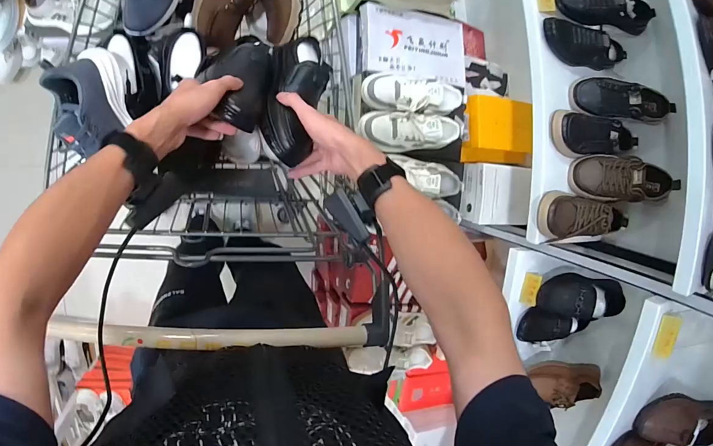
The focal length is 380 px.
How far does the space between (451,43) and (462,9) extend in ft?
2.06

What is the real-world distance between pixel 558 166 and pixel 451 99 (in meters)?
0.33

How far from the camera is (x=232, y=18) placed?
65.3cm

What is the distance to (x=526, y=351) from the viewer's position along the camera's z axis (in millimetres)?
935

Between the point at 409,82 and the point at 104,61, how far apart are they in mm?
711

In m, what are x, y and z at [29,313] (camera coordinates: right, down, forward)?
(-0.220, 0.068, 0.183)

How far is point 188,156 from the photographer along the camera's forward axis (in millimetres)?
578

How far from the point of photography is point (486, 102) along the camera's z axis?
3.303ft

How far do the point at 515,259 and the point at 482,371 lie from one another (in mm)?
660

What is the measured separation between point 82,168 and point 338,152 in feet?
0.96

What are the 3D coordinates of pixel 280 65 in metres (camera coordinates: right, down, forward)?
(-0.110, -0.247, 0.547)

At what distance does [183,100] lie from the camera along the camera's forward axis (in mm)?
359

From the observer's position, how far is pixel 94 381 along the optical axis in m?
0.96

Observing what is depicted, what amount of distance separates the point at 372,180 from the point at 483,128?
0.74 m

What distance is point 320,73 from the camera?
1.744ft

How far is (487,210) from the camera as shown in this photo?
1.06m

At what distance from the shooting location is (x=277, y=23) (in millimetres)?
712

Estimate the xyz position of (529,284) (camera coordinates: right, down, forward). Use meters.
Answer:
(0.440, 0.153, 0.871)

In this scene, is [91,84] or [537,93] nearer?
[91,84]
